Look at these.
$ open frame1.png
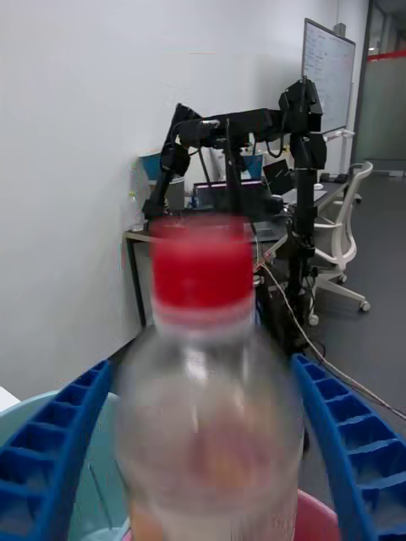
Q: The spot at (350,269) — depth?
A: 2.72 meters
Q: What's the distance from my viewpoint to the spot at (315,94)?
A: 0.54 meters
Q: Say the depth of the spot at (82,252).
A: 1.57 meters
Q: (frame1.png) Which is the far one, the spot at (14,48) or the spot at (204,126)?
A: The spot at (14,48)
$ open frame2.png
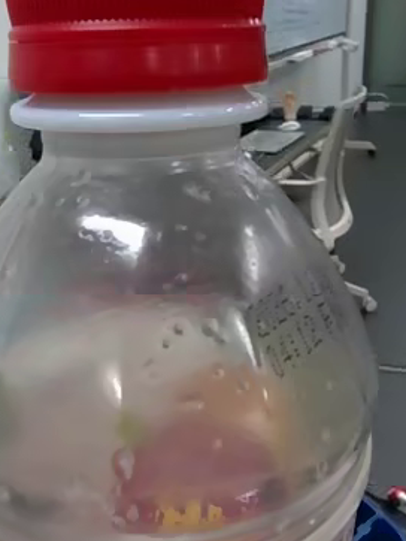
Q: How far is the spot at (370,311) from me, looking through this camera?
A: 2.61 meters
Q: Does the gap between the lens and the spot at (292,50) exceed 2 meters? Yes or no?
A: Yes
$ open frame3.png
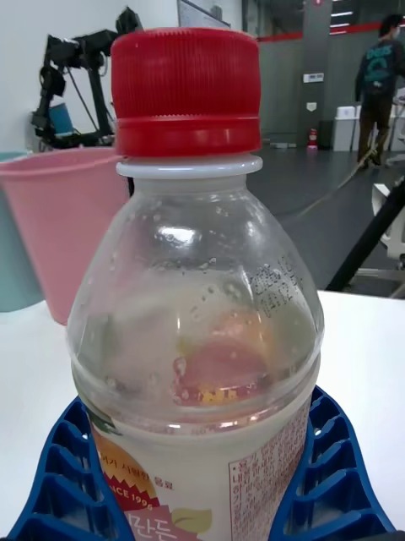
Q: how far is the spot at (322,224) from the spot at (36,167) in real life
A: 2.76 meters
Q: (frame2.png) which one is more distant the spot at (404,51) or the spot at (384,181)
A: The spot at (404,51)
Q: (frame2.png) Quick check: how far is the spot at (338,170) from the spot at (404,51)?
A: 4.73 meters
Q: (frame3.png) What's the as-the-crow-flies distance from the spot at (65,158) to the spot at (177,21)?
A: 3.88 meters
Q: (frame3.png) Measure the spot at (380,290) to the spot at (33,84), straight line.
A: 2.27 meters
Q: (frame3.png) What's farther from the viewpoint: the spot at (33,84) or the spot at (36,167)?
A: The spot at (33,84)
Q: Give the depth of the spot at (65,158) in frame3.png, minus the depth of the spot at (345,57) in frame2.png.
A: -4.38 meters
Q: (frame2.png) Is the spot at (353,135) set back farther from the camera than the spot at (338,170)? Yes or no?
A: Yes
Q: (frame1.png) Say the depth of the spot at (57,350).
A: 1.57 meters
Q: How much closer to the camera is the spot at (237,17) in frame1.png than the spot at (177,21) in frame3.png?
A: 1.20 meters
